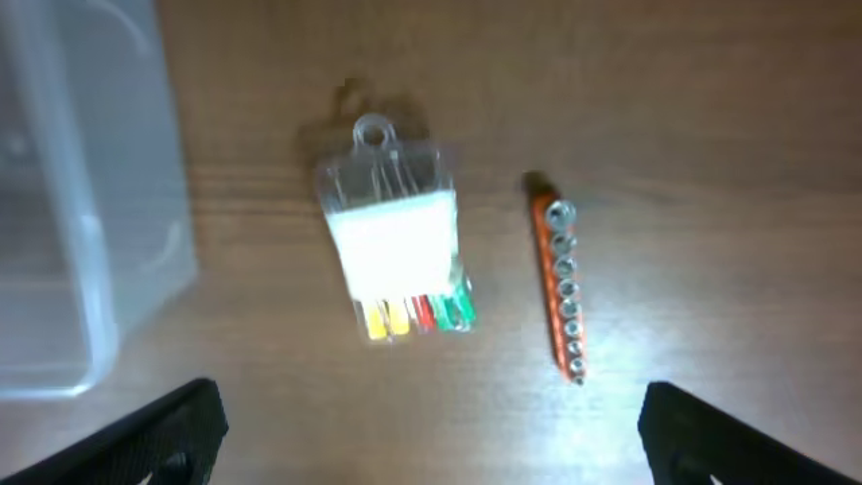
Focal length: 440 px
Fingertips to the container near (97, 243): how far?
25.6 centimetres
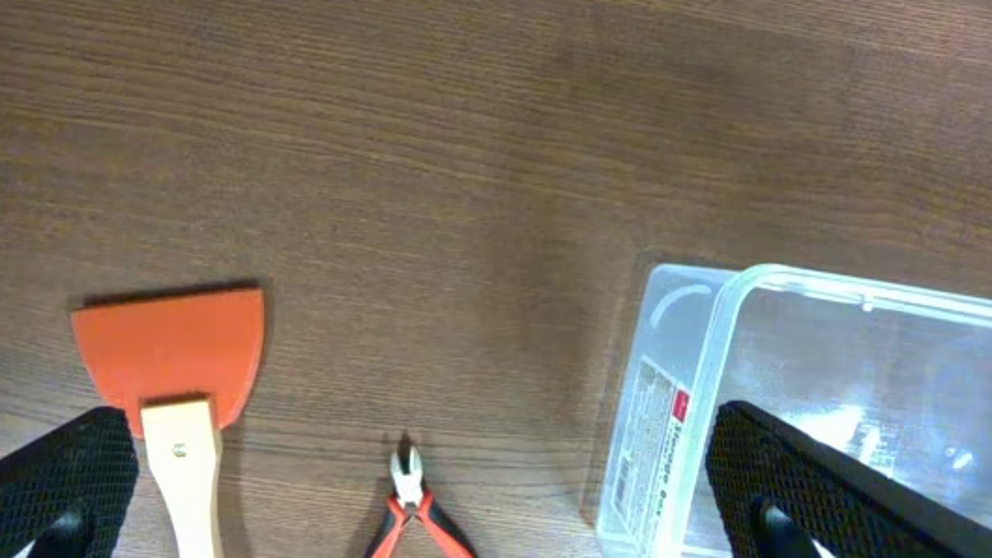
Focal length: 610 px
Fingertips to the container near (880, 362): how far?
36.2 centimetres
